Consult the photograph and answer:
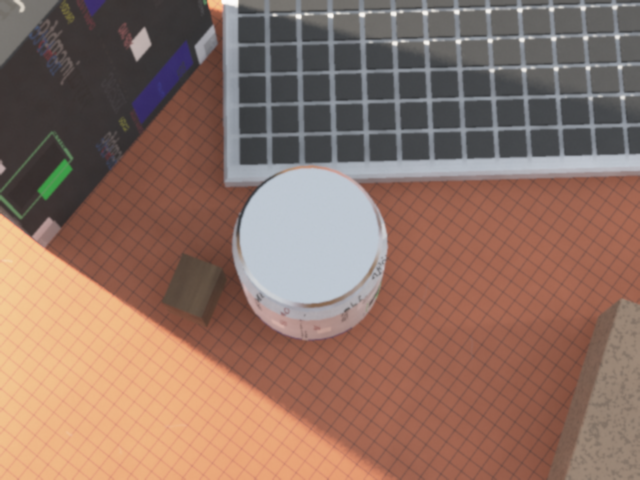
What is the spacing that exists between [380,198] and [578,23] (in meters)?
0.159

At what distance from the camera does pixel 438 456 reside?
699 mm

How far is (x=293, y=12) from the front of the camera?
74.7cm

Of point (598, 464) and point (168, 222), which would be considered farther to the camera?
point (168, 222)

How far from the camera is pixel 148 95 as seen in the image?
0.712 meters

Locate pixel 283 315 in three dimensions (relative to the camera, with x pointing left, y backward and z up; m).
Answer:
(0.019, -0.642, -0.039)

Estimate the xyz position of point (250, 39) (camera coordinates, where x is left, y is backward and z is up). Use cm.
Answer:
(4.2, -74.0, 12.0)

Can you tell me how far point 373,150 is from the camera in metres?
0.723

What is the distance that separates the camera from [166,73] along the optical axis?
71.4 centimetres

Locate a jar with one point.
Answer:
[310, 252]

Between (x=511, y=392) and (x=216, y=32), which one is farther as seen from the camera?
(x=216, y=32)

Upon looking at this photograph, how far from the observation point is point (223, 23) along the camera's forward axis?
74.7cm

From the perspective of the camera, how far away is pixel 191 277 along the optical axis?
69.0 centimetres

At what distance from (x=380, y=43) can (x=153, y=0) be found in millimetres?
163

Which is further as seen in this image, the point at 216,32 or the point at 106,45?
the point at 216,32

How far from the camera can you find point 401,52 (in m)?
0.737

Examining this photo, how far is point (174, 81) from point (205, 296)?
0.445ft

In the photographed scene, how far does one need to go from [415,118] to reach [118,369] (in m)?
0.226
